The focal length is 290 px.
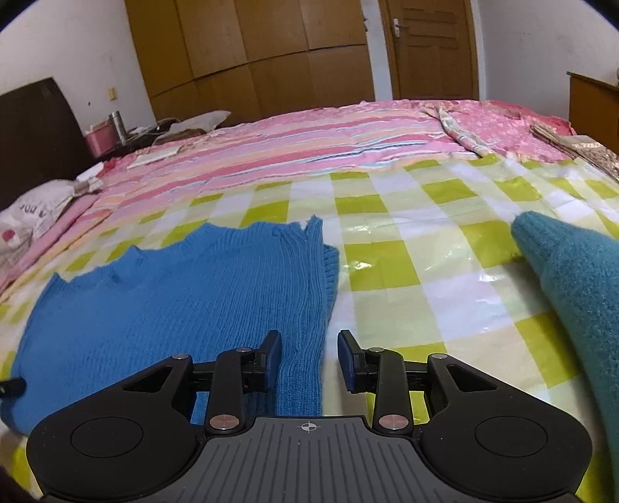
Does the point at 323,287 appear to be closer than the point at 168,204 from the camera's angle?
Yes

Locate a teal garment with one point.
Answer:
[576,293]

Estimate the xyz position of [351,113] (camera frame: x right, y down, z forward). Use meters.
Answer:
(0.118, -0.449, 0.754)

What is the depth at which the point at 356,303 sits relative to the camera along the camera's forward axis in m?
0.206

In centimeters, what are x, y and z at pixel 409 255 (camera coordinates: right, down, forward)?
(8.5, -1.1, 23.6)

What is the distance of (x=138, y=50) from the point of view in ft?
4.641

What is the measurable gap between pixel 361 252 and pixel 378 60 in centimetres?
245.7

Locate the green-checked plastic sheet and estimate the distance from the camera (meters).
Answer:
(387, 266), 0.230 meters

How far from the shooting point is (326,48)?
153.7 centimetres

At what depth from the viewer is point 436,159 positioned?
1.293 feet

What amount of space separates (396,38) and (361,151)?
2283 millimetres

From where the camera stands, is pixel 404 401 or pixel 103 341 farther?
pixel 103 341

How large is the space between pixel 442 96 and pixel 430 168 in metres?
2.495

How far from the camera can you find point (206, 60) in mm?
1548

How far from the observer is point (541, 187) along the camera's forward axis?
287 millimetres

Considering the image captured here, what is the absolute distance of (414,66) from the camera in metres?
1.962

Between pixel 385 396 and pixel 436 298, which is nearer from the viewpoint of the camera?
pixel 385 396

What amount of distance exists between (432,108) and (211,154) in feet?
2.179

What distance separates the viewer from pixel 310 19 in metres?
1.389
